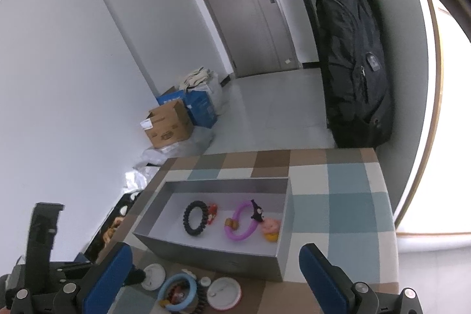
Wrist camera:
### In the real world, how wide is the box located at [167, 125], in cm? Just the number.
29.1

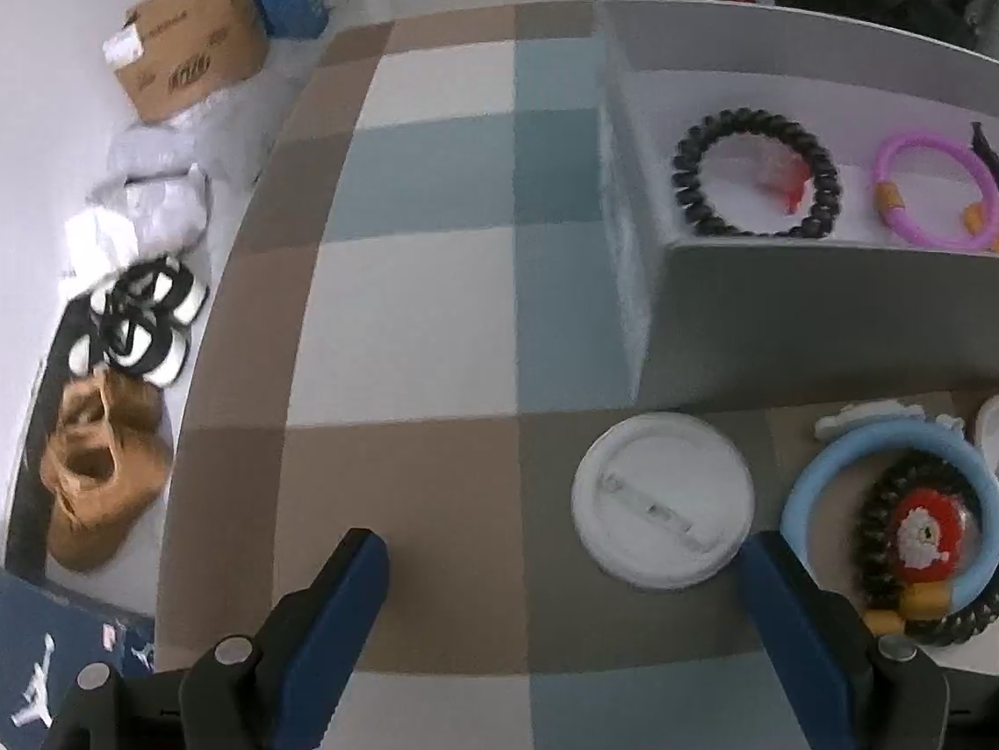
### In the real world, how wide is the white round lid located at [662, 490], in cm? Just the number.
4.3

